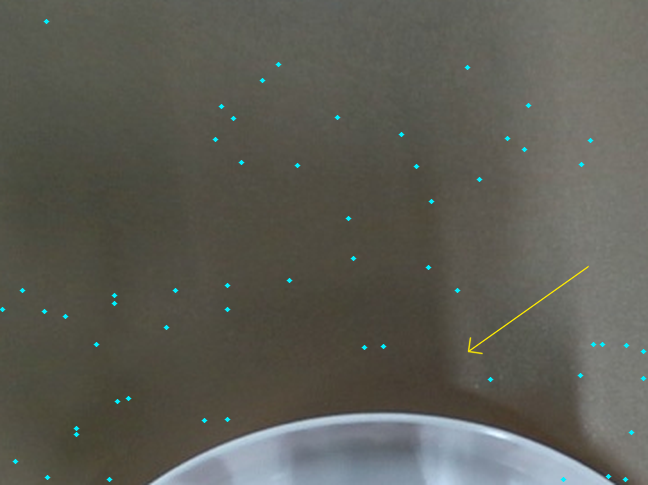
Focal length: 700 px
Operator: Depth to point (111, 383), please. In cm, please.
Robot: ~17.5 cm
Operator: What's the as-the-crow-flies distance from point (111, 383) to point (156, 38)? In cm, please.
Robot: ~8.4 cm
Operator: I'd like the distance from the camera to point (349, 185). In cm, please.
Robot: ~16.9 cm
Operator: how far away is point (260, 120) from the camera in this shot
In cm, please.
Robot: ~17.3 cm
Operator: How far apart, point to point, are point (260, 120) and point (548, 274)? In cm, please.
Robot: ~7.8 cm
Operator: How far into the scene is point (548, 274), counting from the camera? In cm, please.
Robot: ~16.3 cm
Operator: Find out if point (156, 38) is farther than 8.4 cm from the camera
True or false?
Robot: true
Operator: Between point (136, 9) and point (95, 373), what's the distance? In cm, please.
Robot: ~8.8 cm
